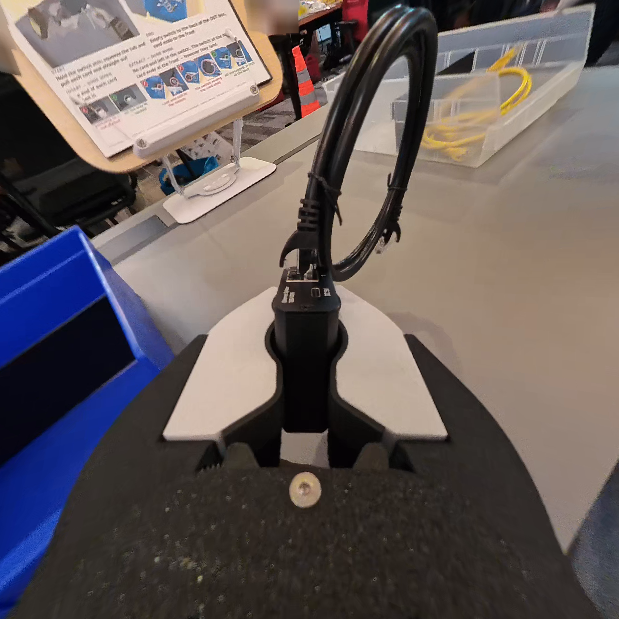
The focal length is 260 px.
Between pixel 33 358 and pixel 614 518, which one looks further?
pixel 33 358

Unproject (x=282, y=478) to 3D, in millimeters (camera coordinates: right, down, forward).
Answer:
(-5, 33, 51)

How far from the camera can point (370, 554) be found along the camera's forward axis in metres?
0.04

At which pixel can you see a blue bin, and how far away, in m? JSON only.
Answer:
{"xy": [67, 335], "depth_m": 0.230}

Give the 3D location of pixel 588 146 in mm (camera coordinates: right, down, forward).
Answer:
(334, -195, 311)

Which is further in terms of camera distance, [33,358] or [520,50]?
[520,50]

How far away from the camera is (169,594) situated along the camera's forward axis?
0.04m

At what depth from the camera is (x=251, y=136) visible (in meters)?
3.12

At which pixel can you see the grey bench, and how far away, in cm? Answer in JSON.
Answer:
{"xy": [486, 268], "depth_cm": 24.1}

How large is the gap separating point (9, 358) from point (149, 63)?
1.412ft

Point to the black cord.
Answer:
(351, 110)

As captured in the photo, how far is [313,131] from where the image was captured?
613mm

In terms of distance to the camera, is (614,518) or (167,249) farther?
(167,249)

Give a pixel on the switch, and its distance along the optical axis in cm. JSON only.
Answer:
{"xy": [306, 338], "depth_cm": 8.3}

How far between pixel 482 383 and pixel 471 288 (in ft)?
0.29

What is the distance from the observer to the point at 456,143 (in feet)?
1.14

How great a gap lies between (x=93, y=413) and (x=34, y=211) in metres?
1.69

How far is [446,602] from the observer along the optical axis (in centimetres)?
3.7

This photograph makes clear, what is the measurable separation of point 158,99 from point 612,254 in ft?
1.83

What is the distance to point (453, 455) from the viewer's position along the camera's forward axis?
0.191ft

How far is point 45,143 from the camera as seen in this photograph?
3.960 feet
